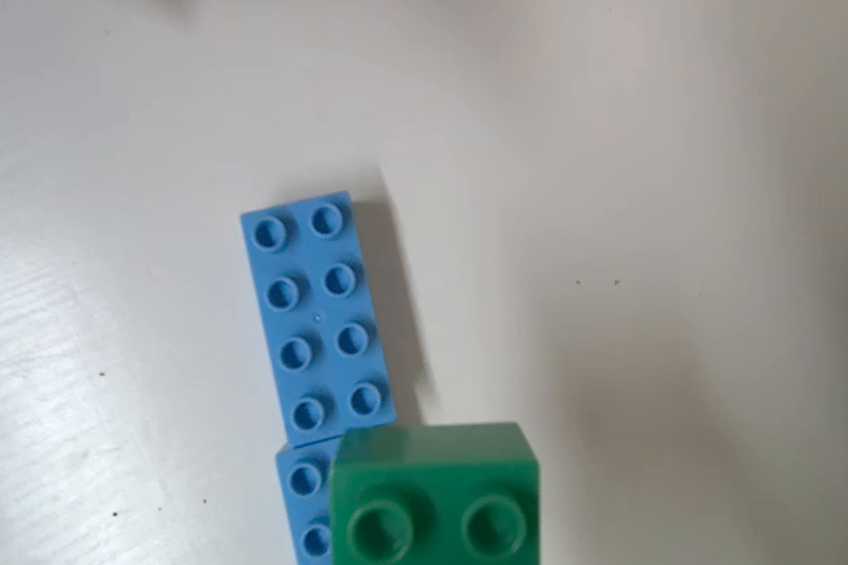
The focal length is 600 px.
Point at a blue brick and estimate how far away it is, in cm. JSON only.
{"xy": [304, 252], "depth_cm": 17.3}
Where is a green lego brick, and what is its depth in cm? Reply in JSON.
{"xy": [436, 493], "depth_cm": 8.1}
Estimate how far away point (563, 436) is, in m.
0.20
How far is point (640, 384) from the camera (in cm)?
19.9
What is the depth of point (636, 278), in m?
0.20
